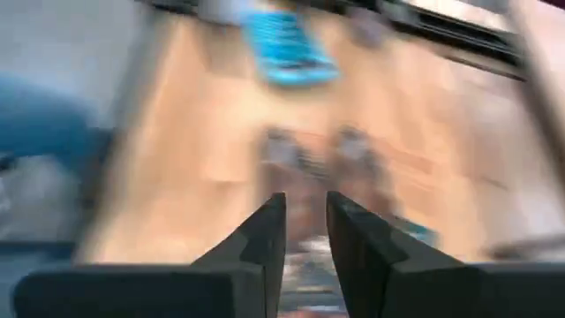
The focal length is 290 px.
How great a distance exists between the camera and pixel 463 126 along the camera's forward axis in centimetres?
51.9

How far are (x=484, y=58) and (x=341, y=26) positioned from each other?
0.356 meters

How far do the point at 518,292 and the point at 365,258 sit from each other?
0.123ft

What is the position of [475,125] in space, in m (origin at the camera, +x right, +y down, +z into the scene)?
(0.358, -0.060, 0.529)

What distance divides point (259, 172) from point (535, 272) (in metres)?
0.337

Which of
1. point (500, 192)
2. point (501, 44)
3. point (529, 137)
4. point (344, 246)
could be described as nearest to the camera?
point (344, 246)

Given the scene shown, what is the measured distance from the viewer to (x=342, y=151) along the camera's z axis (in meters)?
0.419

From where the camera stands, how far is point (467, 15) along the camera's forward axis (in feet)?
2.238

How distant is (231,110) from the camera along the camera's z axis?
0.400 metres

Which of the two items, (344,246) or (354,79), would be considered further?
(354,79)

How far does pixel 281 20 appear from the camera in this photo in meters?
0.488

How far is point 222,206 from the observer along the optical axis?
1.101 feet

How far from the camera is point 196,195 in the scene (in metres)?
0.333

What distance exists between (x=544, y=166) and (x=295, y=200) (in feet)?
1.650

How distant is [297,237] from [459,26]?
0.630m

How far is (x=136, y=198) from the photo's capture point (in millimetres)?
314

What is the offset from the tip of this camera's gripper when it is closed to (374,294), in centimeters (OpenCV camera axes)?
(1.1, 1.3, -4.3)

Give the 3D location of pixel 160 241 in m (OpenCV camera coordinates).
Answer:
(-0.128, 0.088, 0.301)

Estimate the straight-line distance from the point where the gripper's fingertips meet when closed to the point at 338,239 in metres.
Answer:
0.021

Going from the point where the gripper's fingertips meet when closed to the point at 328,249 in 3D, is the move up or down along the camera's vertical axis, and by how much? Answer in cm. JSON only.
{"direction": "down", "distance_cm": 8.8}

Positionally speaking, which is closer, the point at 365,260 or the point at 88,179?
the point at 365,260

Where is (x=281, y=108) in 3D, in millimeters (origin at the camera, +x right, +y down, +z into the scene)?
(-2, -74, 425)

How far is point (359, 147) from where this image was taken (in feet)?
1.416

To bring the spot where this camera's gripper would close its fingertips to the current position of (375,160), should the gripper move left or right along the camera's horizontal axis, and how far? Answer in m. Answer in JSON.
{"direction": "right", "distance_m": 0.128}

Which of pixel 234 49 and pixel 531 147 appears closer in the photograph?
pixel 234 49

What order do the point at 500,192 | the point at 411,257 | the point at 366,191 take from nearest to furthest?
1. the point at 411,257
2. the point at 366,191
3. the point at 500,192

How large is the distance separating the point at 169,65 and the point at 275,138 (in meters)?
0.183
